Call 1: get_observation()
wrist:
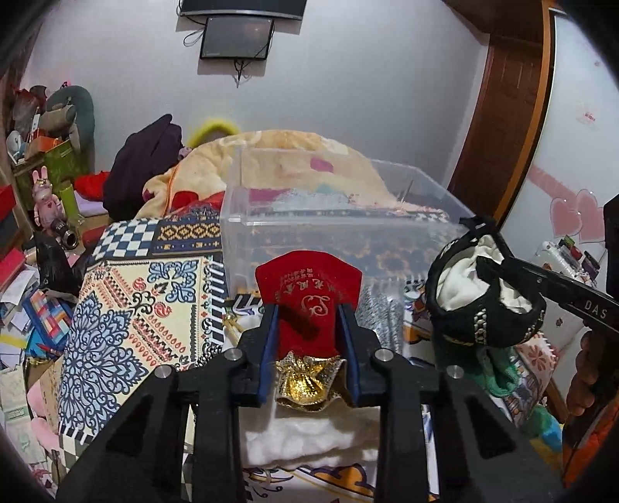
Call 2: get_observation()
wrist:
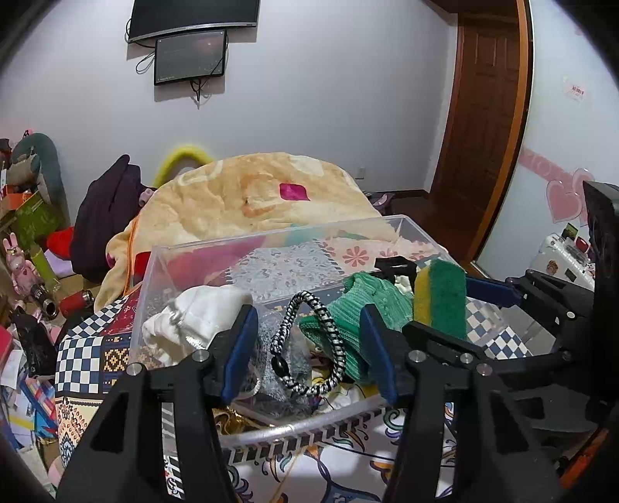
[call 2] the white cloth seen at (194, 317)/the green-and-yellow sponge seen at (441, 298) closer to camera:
The white cloth
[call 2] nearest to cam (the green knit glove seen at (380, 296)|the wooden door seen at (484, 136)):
The green knit glove
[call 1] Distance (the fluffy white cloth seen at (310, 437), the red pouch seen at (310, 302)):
7 cm
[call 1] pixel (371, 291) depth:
17 cm
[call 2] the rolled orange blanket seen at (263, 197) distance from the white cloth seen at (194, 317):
56 cm
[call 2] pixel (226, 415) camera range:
12 cm
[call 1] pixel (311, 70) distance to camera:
120 cm
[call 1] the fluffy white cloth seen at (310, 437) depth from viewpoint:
8 cm
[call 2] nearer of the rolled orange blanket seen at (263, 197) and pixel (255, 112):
The rolled orange blanket seen at (263, 197)
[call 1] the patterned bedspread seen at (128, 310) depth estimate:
15 cm
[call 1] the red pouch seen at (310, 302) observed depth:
12 cm
